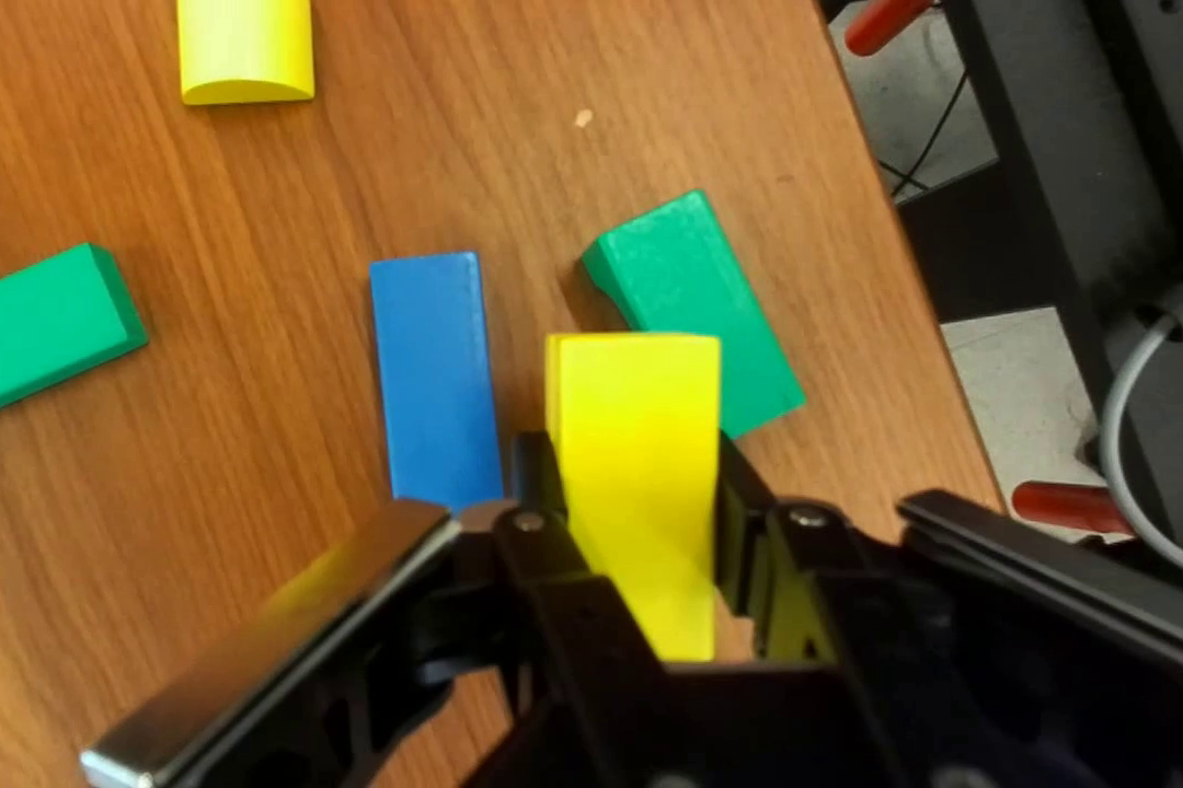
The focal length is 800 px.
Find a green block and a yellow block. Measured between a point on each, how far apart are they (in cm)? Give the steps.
Green block: at (25, 332), depth ≈ 20.7 cm
Yellow block: at (244, 36), depth ≈ 21.0 cm
Gap in the image plane ≈ 9.5 cm
Depth gap = 21.0 - 20.7 = 0.3 cm
Straight-line distance = √(gap in the image plane² + depth gap²) = √(9.5² + 0.3²) = 9.5 cm
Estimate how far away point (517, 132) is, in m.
0.229
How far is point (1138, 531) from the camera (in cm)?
27.7
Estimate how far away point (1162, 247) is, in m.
0.282
